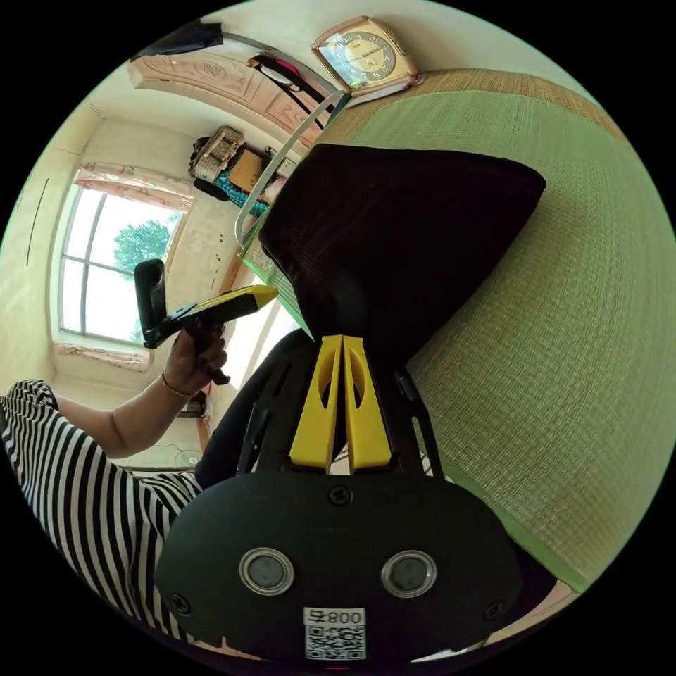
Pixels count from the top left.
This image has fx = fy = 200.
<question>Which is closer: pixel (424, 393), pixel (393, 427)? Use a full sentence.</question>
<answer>Between pixel (424, 393) and pixel (393, 427), the one closer to the camera is pixel (393, 427).</answer>
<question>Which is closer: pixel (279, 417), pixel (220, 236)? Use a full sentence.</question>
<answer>Between pixel (279, 417) and pixel (220, 236), the one closer to the camera is pixel (279, 417).</answer>
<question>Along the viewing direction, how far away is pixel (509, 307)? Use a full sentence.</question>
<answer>Relative to the camera, pixel (509, 307) sits at a depth of 128 mm.</answer>
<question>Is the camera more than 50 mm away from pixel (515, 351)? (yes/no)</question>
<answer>yes</answer>
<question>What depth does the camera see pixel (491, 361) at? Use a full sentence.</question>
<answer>The depth of pixel (491, 361) is 135 mm.</answer>
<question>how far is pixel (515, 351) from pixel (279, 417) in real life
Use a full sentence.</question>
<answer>Taking depth into account, pixel (279, 417) and pixel (515, 351) are 175 mm apart.</answer>
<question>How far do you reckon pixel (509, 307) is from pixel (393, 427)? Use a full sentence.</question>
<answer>The segment joining pixel (509, 307) and pixel (393, 427) has a length of 150 mm.</answer>
